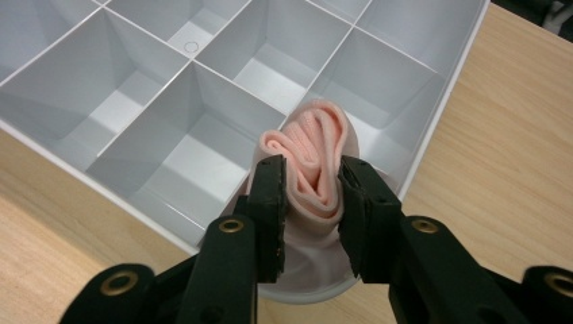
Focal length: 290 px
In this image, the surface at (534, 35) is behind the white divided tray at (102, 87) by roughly 92 mm.
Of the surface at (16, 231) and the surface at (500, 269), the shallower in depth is the surface at (16, 231).
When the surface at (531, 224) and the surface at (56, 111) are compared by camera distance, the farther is the surface at (531, 224).
